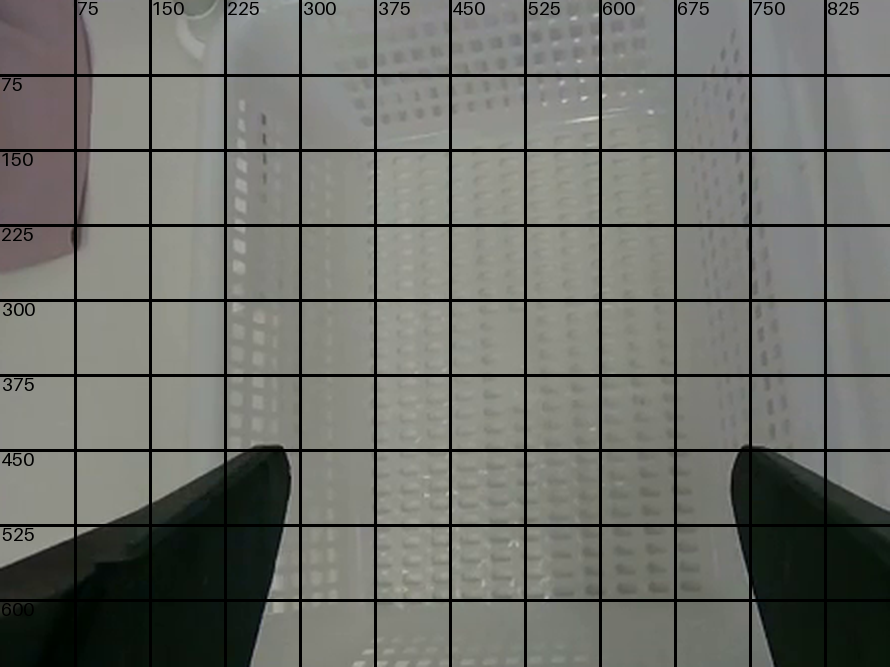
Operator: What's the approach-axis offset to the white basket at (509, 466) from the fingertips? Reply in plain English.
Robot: 14.5 cm from the fingertips.
